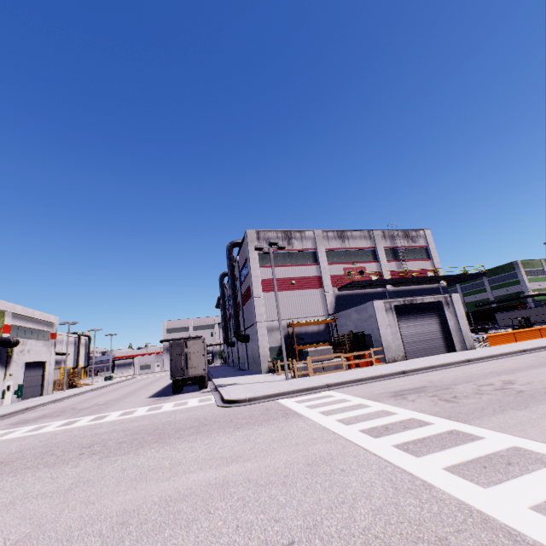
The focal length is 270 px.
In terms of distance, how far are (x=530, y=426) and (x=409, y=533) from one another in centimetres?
503

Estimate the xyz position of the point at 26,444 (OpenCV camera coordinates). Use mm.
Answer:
(-9924, 6897, 11008)

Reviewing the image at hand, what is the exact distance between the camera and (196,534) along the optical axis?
3.96 metres

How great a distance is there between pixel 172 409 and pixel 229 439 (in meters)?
7.82

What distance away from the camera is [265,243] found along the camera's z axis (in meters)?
30.2

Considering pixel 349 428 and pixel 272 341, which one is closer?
pixel 349 428

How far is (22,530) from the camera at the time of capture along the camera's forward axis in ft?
15.3

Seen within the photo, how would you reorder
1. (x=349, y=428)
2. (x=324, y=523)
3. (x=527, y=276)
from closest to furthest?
1. (x=324, y=523)
2. (x=349, y=428)
3. (x=527, y=276)

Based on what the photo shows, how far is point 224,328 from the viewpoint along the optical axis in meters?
44.6

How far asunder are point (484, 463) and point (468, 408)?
399 centimetres

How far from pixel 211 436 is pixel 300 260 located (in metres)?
23.6

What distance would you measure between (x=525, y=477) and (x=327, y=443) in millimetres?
3819

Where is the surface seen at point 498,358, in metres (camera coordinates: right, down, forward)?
(14.52, 5.52, 17.56)

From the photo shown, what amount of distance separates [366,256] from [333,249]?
448 cm

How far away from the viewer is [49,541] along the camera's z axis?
426cm

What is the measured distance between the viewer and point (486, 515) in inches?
141

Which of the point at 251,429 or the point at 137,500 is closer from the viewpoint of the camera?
the point at 137,500

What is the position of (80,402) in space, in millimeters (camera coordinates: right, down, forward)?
(-17254, 11592, 24484)

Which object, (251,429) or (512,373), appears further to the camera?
(512,373)

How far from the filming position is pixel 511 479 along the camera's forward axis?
4.32 metres

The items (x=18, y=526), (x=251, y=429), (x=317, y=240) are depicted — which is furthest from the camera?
(x=317, y=240)

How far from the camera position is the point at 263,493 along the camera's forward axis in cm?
486

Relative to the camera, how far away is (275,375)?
74.8 feet
